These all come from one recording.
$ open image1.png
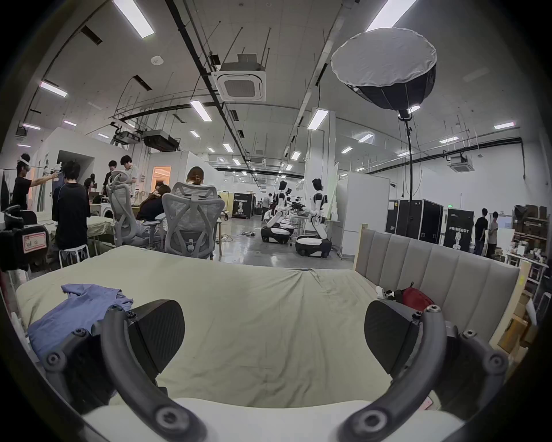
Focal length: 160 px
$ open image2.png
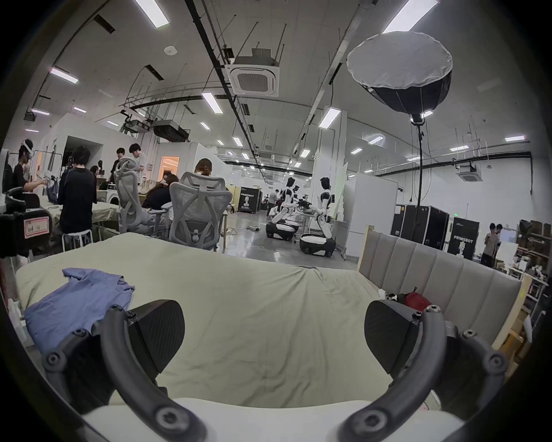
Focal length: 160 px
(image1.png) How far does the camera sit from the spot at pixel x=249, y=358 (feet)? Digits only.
1.2
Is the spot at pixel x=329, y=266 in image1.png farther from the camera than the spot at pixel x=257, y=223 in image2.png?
no
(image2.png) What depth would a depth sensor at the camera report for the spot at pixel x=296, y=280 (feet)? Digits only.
3.0
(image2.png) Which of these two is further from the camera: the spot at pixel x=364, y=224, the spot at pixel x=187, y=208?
spot at pixel x=364, y=224
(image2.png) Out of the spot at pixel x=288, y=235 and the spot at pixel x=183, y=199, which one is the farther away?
spot at pixel x=288, y=235
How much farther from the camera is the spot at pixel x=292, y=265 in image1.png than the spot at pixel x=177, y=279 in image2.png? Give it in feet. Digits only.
6.1
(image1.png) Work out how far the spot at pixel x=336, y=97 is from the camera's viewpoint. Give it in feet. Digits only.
14.1
